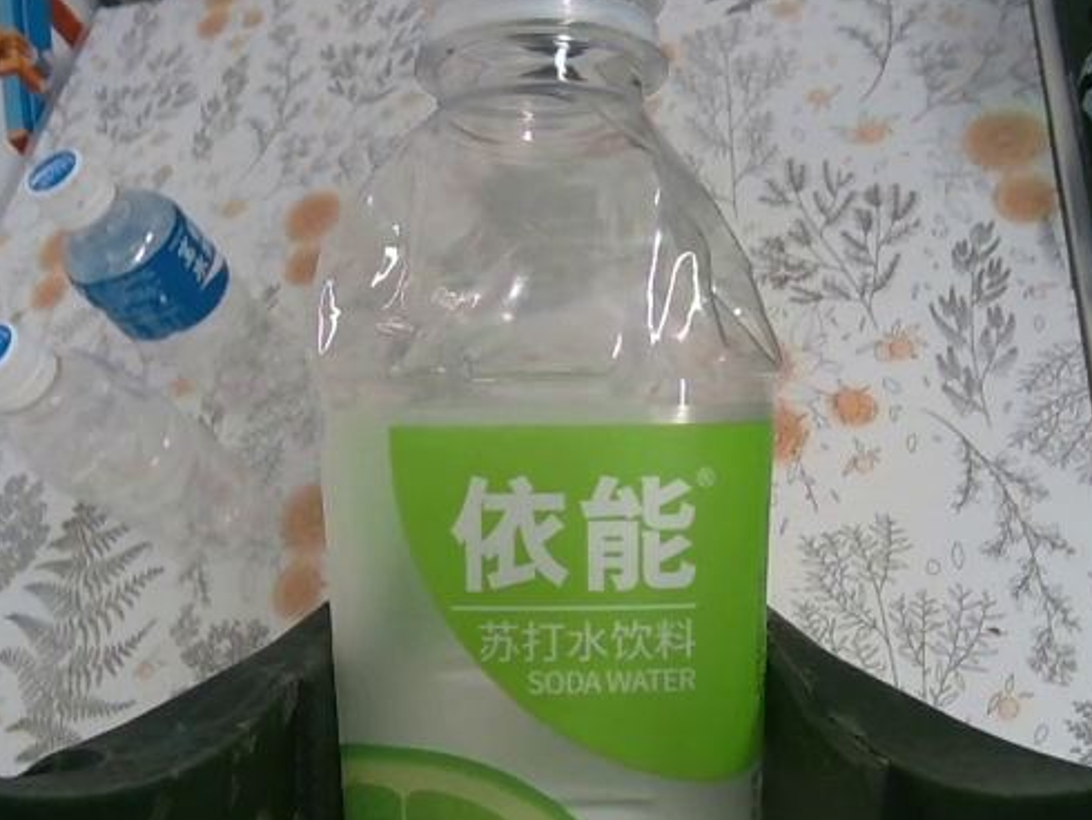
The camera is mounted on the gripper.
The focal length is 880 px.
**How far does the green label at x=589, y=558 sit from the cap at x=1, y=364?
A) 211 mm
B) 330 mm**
B

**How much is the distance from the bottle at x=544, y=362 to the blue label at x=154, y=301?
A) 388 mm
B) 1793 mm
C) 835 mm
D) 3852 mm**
A

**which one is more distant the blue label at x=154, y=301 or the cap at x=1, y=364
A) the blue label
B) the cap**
A

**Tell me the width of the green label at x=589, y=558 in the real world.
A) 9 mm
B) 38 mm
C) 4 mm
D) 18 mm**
B

